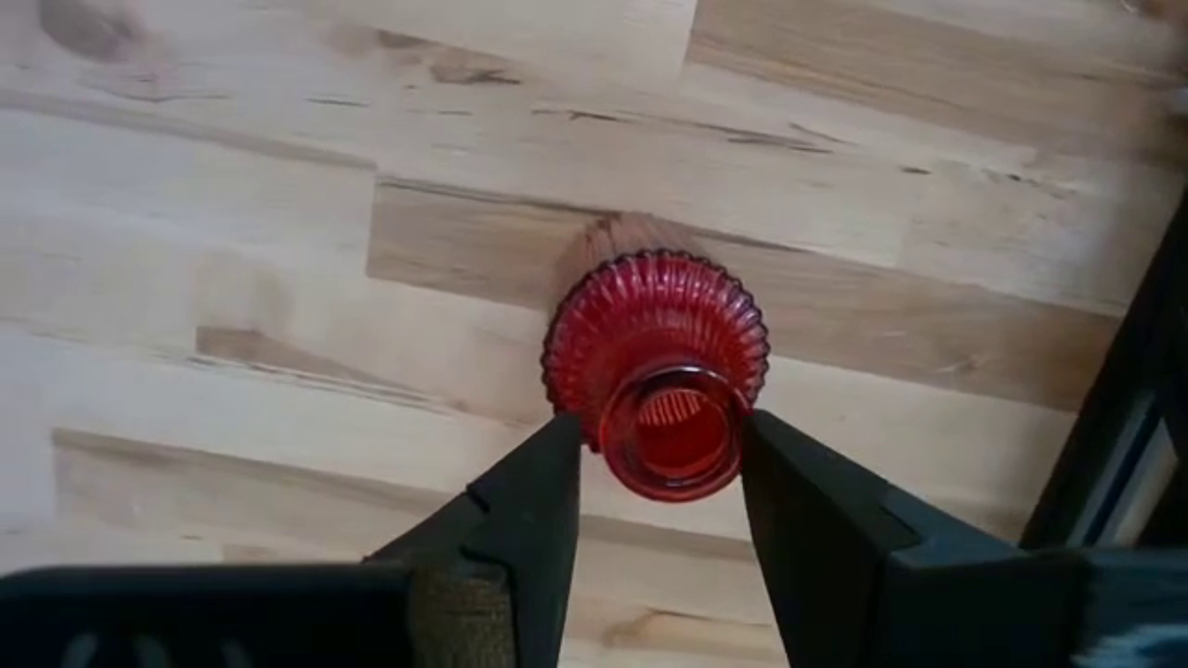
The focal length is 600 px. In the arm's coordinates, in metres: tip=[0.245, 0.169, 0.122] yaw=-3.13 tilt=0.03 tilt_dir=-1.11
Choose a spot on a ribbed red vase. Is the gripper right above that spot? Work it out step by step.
Ribbed red vase: pixel (654, 360)
Where the gripper would land: (660, 410)
Offset right in the picture ~ -0.001 m
Offset up in the picture ~ 0.007 m
Picture right, in the arm's axes = (cos(yaw), sin(yaw)) = (cos(-3.13), sin(-3.13)) = (-1.000, -0.012)
Picture up, in the arm's axes = (-sin(yaw), cos(yaw)) = (0.012, -1.000)
Move = offset right * picture right + offset up * picture up = -0.001 * (-1.000, -0.012) + 0.007 * (0.012, -1.000) = (0.001, -0.007) m
New position = tip + move = (0.245, 0.169) + (0.001, -0.007) = (0.246, 0.162) m
Distance to move = sqrt(0.001**2 + (-0.007)**2) = 0.007 m
Lined up (within 0.02 m)? 0.007 < 0.02, so yes
